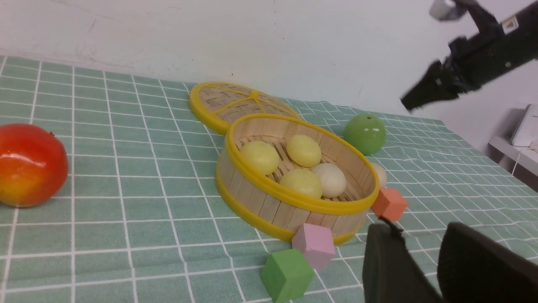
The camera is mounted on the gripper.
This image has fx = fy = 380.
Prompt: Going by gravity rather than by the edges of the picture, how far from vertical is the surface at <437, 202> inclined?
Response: 90 degrees

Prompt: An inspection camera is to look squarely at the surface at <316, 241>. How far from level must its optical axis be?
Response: 79 degrees

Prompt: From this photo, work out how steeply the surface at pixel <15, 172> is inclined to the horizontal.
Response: 53 degrees

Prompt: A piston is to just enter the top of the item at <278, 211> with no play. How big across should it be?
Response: 216 mm

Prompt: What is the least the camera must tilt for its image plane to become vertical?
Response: 27 degrees

